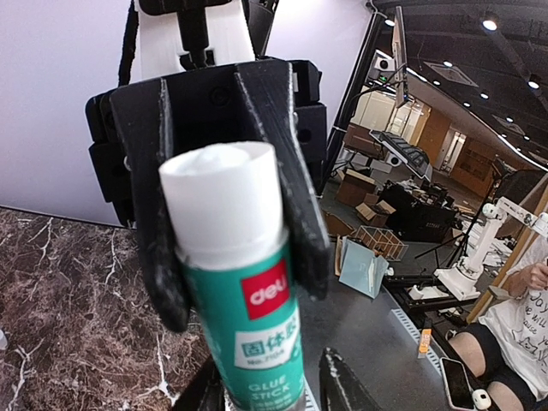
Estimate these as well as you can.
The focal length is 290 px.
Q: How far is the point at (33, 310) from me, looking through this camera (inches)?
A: 14.6 in
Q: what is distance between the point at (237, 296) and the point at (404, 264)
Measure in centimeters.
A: 318.1 cm
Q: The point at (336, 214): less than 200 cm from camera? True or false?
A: false
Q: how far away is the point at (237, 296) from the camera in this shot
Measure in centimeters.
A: 4.9 cm
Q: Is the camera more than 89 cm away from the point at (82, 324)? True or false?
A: false
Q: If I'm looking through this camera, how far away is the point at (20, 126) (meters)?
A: 0.540 m
